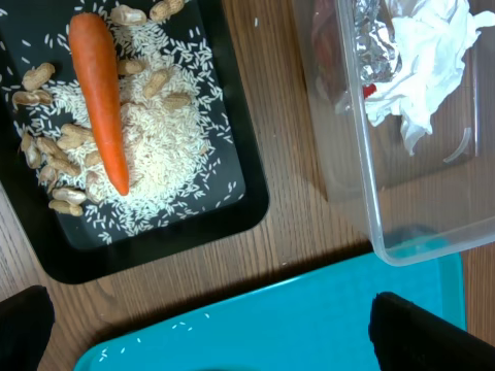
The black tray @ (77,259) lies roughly twenty-three centimetres from the fingertips.
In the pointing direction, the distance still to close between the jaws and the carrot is eighteen centimetres.
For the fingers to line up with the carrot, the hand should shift eight centimetres to the left.
